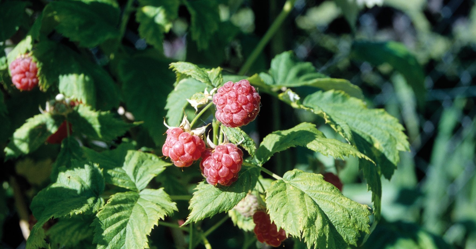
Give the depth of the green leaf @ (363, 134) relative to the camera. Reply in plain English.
It's 0.307 m away.
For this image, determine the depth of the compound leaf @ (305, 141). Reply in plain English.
0.267 m, roughly.
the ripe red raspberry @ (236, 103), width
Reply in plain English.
About 0.019 m, judging by the image.
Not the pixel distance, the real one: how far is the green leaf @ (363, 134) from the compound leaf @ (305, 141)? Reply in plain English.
About 0.052 m, straight-line.
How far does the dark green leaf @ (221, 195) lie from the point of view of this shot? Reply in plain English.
Maybe 0.255 m.
